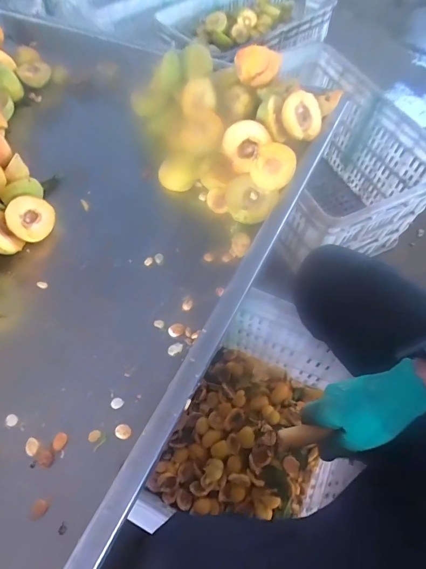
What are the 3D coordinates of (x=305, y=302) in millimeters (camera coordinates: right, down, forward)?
(144, 27, 545)

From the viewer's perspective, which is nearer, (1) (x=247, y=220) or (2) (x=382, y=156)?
(1) (x=247, y=220)

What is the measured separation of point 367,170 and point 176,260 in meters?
0.738

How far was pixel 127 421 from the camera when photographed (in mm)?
355

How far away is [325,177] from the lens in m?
1.040

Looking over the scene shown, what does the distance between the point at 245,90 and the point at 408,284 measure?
1.191ft

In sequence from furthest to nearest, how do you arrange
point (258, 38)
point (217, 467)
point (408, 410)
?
point (258, 38) → point (217, 467) → point (408, 410)

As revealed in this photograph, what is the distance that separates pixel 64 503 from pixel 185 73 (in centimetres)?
60.9

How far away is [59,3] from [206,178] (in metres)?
1.195

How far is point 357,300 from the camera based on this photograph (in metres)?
0.531

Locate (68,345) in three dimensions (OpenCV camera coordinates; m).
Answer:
(-0.162, 0.069, 0.394)

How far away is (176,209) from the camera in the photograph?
1.602 feet

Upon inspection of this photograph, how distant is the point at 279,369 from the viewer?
28.98 inches

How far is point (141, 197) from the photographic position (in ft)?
1.557

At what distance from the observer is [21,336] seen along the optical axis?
404mm

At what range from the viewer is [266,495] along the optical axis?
610 millimetres

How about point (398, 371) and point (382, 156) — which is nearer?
point (398, 371)

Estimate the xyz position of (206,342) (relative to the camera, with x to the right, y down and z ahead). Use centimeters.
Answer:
(-0.6, 5.7, 34.1)

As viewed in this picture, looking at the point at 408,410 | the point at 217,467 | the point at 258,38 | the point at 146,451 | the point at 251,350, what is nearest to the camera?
the point at 146,451

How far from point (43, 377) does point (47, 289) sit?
0.380 ft

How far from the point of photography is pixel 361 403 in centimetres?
35.2

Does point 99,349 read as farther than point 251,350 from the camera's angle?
No

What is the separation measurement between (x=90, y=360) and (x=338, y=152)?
917 mm
